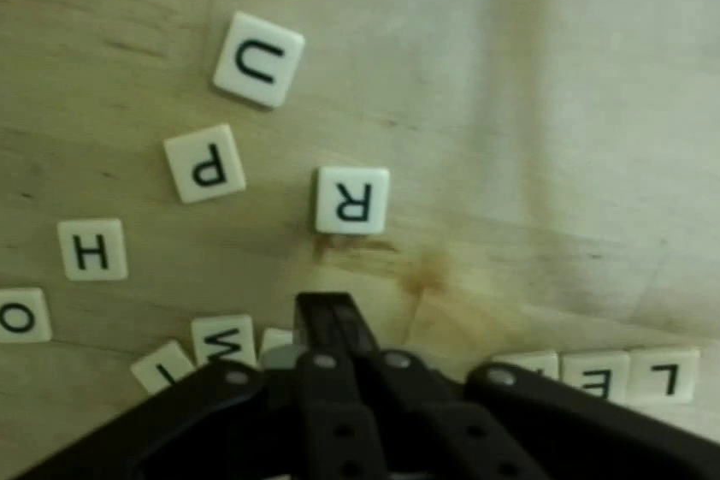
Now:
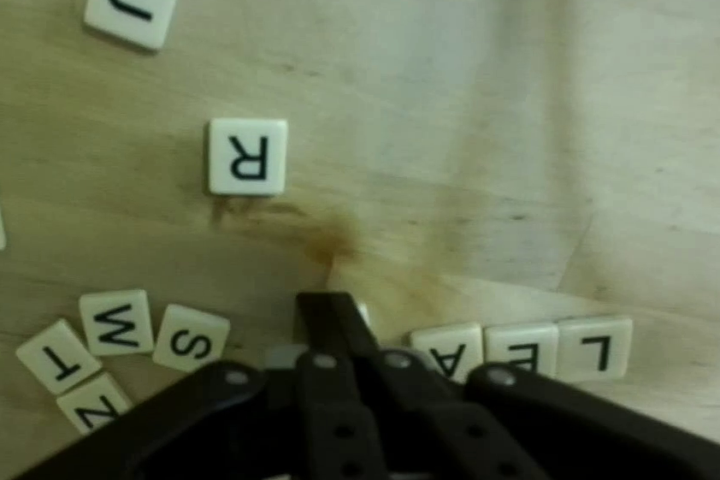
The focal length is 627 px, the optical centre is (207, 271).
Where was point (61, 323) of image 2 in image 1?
[172, 344]
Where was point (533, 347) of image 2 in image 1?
[605, 373]
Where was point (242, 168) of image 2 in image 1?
[347, 210]
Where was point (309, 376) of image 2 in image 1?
on the gripper
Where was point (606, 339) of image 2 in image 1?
[674, 367]
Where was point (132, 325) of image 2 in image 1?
[239, 347]
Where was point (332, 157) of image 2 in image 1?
[426, 200]
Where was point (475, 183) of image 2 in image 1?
[557, 225]
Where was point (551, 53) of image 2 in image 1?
[632, 112]
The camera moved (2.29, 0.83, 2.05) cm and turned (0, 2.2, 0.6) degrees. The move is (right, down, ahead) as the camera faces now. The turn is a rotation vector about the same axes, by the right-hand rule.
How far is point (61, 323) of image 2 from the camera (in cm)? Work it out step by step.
Same point in image 1: (172, 344)
Lens distortion: small
Corrected for the turn = (172, 344) rotated by (0, -2.2, -0.6) degrees = (149, 345)
Disparity in x = 149 - 61 = 88 px
Pixels from centre = 149 - 207 = -58 px
Depth = (focal length · move right - pixels from centre · move ahead) / disparity = (627 · 2.29 - (-58) · 2.05) / 88 = (1435.83 - (-118.9)) / 88 = 1554.73 / 88 = 17.7 cm
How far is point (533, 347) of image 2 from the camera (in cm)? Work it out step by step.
Same point in image 1: (605, 373)
Lens distortion: small
Corrected for the turn = (605, 373) rotated by (0, -2.2, -0.6) degrees = (573, 367)
Disparity in x = 573 - 533 = 40 px
Pixels from centre = 573 - 207 = 366 px
Depth = (focal length · move right - pixels from centre · move ahead) / disparity = (627 · 2.29 - 366 · 2.05) / 40 = (1435.83 - 750.3) / 40 = 685.53 / 40 = 17.1 cm
